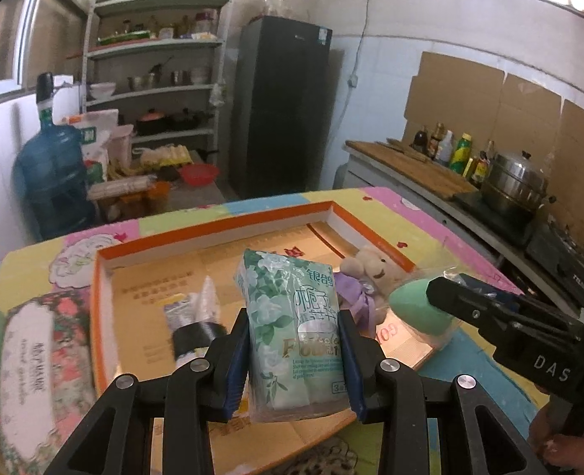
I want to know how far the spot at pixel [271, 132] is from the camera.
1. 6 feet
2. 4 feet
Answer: 1
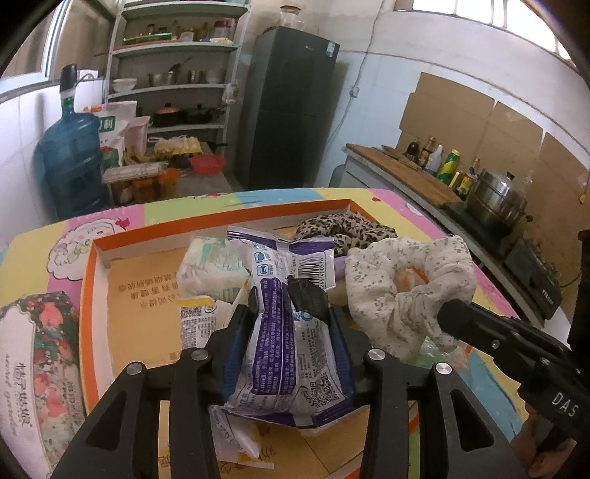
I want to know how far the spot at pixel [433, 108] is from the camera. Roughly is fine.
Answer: 3 feet
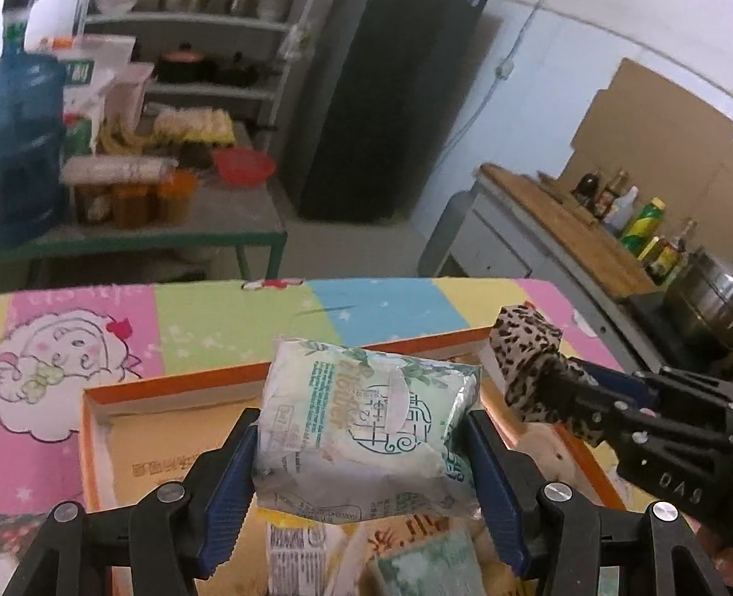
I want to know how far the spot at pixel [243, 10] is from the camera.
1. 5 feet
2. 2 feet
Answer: 1
